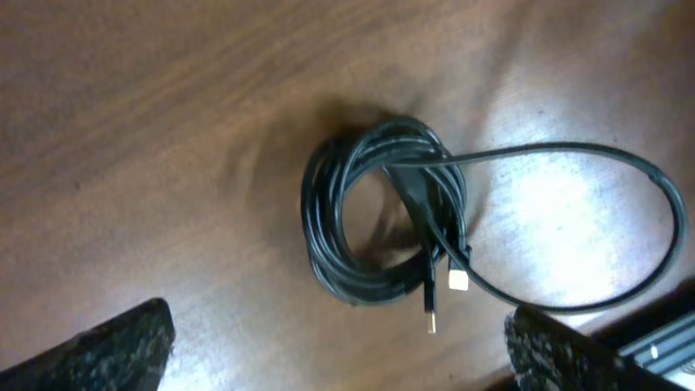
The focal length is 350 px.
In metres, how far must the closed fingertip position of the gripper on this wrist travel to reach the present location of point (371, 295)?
0.139

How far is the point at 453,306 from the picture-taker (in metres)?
0.282

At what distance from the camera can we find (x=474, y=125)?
241 mm

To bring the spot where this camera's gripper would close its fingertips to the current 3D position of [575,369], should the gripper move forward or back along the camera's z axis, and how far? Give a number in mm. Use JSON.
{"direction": "back", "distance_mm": 24}

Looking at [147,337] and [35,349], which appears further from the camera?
[35,349]

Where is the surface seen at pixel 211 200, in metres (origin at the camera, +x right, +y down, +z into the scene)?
(-0.088, 0.003, 0.226)

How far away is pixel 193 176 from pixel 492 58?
0.678ft

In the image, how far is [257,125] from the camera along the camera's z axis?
21.7cm

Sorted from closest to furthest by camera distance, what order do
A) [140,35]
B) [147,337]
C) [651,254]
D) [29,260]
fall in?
[147,337] < [140,35] < [29,260] < [651,254]

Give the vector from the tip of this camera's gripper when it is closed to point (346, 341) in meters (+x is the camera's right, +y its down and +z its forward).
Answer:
(0.000, 0.080, 0.179)

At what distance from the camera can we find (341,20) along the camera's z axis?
208 mm

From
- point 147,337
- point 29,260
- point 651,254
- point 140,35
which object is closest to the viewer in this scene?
point 147,337

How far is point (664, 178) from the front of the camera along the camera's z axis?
0.273 metres

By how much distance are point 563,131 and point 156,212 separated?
284 mm

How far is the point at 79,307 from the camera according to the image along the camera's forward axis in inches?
9.10

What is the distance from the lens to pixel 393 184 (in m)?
0.235

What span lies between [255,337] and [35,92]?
204mm

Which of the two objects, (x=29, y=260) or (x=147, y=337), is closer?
(x=147, y=337)

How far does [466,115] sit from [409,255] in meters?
0.107

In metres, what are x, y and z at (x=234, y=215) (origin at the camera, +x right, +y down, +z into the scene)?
(-0.075, 0.013, 0.231)

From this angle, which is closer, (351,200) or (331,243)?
(331,243)

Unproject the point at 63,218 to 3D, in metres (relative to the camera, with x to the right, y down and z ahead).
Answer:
(-0.174, 0.014, 0.214)

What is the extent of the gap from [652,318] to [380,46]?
0.343 meters

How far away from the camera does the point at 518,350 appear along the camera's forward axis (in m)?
0.092

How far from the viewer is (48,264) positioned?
0.722ft

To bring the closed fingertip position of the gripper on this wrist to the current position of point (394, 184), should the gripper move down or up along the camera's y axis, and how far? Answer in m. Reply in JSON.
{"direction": "up", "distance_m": 0.042}

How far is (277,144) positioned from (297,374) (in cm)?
18.0
